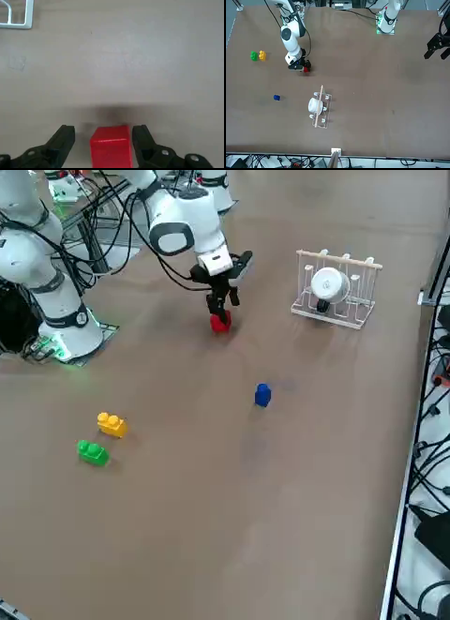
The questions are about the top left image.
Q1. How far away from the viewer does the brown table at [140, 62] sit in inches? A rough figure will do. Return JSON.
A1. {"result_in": 8}

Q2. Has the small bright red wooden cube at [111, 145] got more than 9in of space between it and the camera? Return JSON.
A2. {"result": false}

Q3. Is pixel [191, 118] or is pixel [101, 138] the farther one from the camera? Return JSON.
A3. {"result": "pixel [191, 118]"}

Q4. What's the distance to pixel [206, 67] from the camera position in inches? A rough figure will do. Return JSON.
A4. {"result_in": 8}

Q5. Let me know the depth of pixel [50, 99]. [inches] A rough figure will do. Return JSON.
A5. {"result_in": 8}

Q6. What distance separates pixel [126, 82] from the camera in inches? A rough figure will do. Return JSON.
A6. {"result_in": 8}

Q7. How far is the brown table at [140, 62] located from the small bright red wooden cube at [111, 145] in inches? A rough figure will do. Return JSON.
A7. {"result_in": 5}

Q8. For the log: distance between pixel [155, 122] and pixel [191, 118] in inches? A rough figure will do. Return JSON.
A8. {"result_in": 2}

